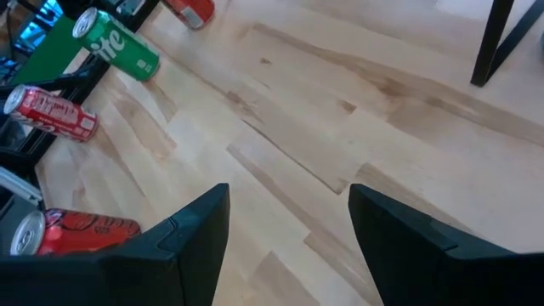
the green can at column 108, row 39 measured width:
6 centimetres.
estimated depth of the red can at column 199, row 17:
46 centimetres.
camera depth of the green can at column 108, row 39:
42 centimetres.
